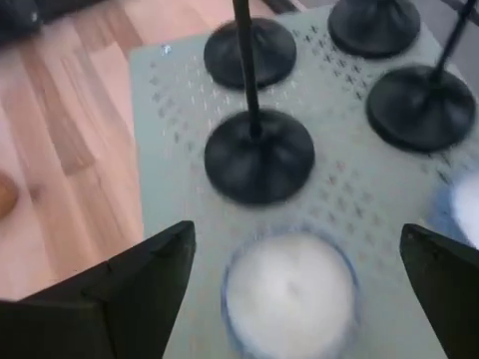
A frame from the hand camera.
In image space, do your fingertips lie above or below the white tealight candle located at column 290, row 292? above
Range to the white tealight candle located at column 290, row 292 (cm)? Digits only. 13.6
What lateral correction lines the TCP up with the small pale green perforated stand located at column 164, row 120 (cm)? left: 8.3
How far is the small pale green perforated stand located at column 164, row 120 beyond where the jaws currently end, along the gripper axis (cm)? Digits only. 12.9
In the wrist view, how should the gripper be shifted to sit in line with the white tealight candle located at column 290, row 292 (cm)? left: 0.1; down: 3.6
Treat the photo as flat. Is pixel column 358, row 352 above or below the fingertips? below
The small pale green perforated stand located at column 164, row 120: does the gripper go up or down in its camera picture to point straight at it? up
